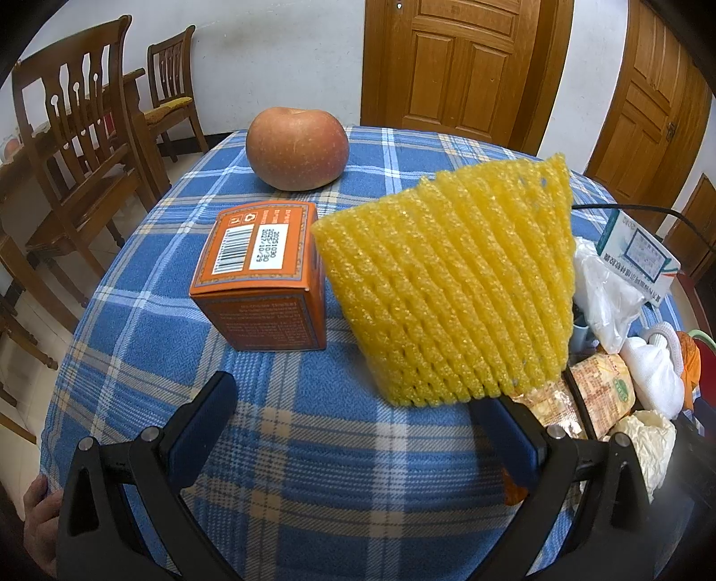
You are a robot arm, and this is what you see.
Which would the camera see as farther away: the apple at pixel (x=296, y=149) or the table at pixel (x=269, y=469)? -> The apple.
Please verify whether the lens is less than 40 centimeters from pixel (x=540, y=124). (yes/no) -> No.
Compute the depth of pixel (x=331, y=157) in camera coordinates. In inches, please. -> 6.7 inches.
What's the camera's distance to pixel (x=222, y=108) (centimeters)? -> 121.4 centimeters.
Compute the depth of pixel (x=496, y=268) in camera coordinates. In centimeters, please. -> 6.8 centimeters.
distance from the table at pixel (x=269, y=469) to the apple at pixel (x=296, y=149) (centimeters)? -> 17.7 centimeters.
